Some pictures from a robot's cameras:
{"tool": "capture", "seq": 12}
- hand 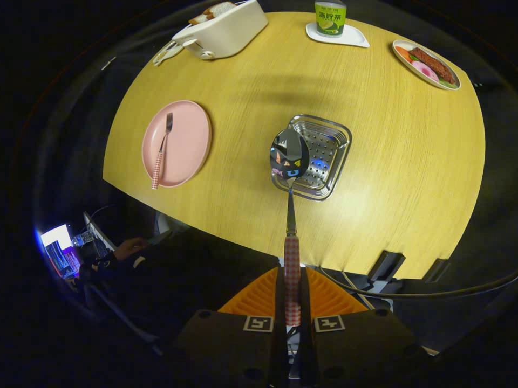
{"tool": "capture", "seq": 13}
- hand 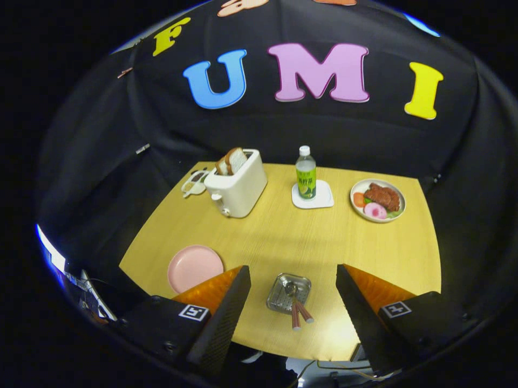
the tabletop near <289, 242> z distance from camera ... 19.0 inches
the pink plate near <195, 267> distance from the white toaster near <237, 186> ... 12.4 inches
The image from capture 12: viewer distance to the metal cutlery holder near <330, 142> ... 10.2 inches
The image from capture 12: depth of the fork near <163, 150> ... 14.1 inches
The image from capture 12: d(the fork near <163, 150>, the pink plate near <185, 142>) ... 2.8 inches
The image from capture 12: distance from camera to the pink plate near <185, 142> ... 13.3 inches
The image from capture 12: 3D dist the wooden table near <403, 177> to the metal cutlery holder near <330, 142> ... 5.9 inches
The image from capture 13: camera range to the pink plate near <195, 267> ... 18.8 inches
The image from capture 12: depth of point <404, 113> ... 8.2 inches
